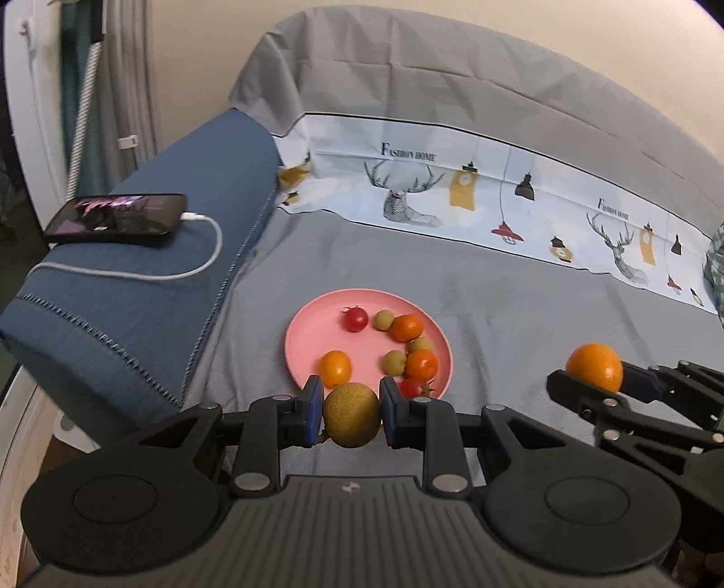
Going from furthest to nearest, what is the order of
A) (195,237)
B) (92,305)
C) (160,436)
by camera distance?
1. (195,237)
2. (92,305)
3. (160,436)

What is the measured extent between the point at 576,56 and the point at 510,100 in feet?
1.170

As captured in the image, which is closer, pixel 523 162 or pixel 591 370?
pixel 591 370

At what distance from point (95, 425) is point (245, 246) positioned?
0.323 meters

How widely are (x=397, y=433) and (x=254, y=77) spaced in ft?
2.435

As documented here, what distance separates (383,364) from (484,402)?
0.132 meters

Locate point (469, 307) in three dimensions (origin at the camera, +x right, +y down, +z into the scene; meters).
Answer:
(0.175, 0.008, 0.489)

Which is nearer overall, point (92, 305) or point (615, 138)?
point (92, 305)

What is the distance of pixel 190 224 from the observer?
320 mm

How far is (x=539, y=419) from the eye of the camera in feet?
1.160

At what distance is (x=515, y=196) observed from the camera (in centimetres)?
70.7

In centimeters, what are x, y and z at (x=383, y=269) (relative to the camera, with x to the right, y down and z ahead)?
(4.6, -5.1, 52.6)

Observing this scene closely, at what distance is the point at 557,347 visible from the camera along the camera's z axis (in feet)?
1.470

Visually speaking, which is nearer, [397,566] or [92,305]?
[397,566]

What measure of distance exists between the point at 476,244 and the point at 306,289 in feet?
1.148

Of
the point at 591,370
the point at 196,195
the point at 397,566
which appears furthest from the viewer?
the point at 196,195

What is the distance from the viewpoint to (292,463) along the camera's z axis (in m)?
0.296

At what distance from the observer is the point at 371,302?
0.450 meters

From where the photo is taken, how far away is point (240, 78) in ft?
1.934

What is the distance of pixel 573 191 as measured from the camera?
2.260ft

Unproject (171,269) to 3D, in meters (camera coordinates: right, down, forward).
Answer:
(-0.169, -0.031, 0.280)

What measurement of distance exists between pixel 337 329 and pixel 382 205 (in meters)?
0.338

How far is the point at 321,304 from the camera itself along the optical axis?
42.8cm
